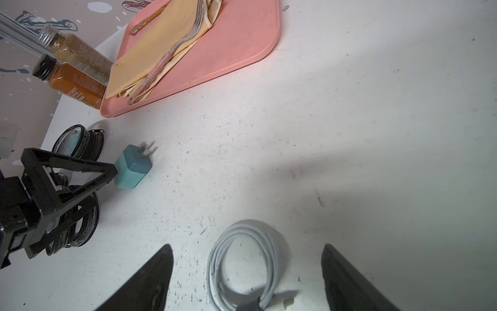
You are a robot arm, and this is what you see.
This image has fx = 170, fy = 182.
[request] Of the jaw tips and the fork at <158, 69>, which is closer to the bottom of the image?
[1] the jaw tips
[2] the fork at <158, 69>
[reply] 1
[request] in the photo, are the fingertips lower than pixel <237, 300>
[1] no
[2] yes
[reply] 1
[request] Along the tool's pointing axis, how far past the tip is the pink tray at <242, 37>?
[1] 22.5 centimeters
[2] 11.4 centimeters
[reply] 1
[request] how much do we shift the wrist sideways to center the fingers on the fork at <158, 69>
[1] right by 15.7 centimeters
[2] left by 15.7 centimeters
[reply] 2
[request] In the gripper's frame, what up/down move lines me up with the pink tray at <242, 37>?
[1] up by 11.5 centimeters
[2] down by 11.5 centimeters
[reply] 1
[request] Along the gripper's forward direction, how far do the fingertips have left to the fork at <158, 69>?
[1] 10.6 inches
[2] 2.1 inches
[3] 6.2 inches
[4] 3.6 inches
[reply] 1
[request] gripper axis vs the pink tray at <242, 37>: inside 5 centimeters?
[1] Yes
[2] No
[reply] 2
